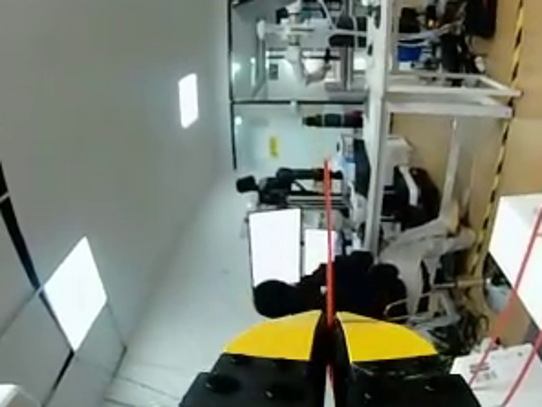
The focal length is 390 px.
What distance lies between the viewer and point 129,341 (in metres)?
3.208

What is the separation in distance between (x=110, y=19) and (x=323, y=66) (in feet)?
6.356

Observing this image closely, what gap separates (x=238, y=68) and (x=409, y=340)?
6.155 m

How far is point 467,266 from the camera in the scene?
2.325 m

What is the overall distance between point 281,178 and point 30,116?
2.171 meters

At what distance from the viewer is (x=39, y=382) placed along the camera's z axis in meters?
1.895

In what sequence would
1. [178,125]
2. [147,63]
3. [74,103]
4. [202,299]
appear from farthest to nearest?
[178,125] → [202,299] → [147,63] → [74,103]

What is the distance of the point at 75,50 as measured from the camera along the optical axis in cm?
230.4

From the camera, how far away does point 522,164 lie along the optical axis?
1598 mm

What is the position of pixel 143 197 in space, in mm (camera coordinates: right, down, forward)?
(-1247, -35, 3645)

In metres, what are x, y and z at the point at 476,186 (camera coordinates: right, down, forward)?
(1.294, -0.082, 2.197)

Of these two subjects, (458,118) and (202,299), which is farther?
(202,299)

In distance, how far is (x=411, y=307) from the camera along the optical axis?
1.745 meters

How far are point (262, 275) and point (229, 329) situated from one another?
0.974 meters

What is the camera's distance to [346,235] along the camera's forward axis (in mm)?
2421

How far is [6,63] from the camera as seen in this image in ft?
5.431

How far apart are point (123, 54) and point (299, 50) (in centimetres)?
151.6

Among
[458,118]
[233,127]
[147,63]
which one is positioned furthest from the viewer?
[233,127]

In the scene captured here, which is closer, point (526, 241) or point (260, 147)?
point (526, 241)

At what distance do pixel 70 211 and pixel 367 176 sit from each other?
78.08 inches

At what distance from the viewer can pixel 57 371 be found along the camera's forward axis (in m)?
2.109

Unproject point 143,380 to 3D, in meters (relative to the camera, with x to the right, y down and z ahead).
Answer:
(-1.079, 1.466, 2.835)
